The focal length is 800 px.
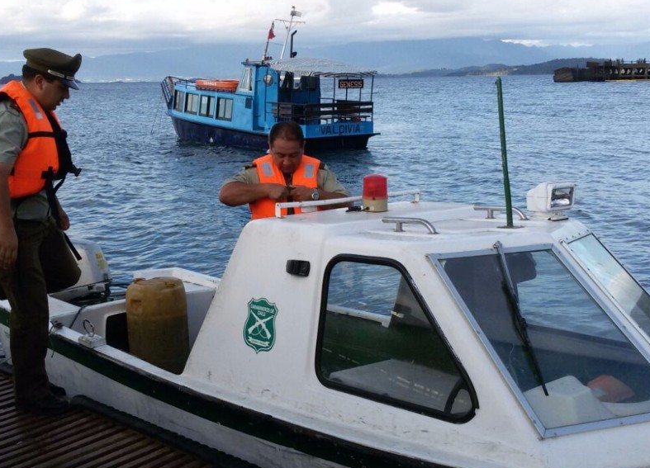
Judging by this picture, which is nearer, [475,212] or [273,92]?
[475,212]

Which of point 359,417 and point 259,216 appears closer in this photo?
point 359,417

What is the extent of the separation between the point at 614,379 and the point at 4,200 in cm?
313

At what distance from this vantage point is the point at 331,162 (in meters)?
29.9

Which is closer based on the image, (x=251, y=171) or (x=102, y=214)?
(x=251, y=171)

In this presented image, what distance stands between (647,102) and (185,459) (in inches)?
2497

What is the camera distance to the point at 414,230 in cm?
385

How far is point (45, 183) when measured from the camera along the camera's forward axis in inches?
182

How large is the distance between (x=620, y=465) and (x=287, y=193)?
2.47m

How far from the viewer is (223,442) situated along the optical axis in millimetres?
4344

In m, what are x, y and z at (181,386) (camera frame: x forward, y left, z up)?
(4.33, 0.78, -0.83)

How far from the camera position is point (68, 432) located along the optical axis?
4.82 m

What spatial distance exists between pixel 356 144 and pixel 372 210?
2763cm

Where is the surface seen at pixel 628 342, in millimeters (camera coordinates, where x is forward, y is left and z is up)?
(3506, -1323, -475)

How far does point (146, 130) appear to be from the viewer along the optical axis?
163 ft

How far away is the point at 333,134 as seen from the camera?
3085 centimetres

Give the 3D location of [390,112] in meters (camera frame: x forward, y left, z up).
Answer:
(59.97, -4.85, 9.03)

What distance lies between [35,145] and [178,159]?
27269 mm

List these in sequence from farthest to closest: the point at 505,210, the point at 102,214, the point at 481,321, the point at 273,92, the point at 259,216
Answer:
the point at 273,92
the point at 102,214
the point at 259,216
the point at 505,210
the point at 481,321

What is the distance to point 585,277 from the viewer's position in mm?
3624

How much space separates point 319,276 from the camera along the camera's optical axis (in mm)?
3774

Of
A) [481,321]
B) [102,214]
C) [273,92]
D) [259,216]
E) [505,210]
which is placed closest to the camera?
[481,321]

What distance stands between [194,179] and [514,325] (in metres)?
23.1
